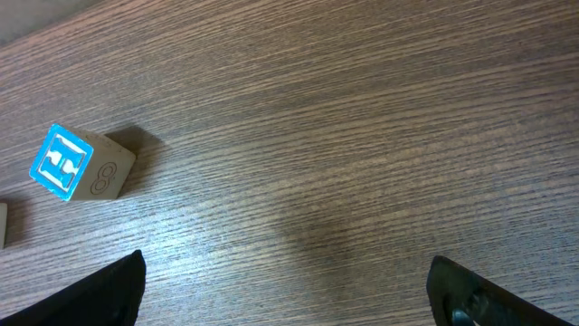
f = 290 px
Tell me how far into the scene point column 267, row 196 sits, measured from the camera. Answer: around 0.152 m
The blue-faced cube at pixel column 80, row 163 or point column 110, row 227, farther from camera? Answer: point column 110, row 227
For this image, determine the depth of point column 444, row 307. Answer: around 0.085 m
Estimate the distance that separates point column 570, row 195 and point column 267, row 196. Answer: around 0.136 m
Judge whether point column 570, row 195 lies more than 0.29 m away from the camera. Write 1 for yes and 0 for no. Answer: 0
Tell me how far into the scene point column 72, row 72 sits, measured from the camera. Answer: around 0.184 m
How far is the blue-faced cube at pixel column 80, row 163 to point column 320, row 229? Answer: around 0.121 m
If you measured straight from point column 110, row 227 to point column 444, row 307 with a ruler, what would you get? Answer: around 0.170 m
